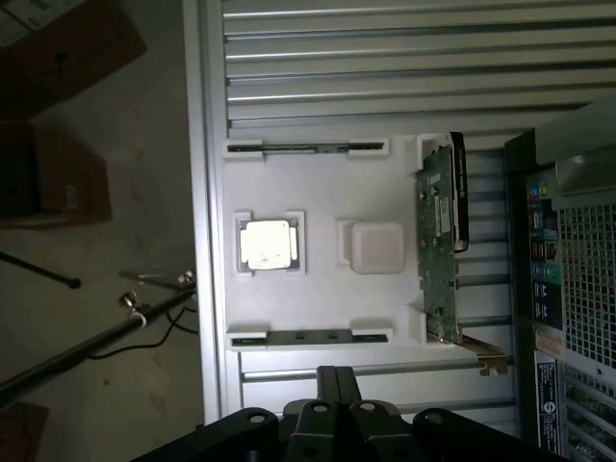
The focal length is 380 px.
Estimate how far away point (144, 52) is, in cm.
121.4
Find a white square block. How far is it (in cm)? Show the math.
Position in the image: (375, 245)
Endpoints: (350, 248), (403, 248)
Size in the image = 403 − 350 = 53 px
True size ≈ 2.9 cm
Depth = focal length × true size / size in the image = 380 × 2.9 / 53 = 20.8 cm
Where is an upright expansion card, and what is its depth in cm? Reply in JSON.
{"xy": [440, 242], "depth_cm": 29.5}
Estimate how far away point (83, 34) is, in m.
1.025
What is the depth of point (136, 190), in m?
1.212
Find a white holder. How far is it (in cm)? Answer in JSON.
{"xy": [318, 193], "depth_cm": 34.8}
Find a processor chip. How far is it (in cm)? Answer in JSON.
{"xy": [268, 243], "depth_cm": 33.4}
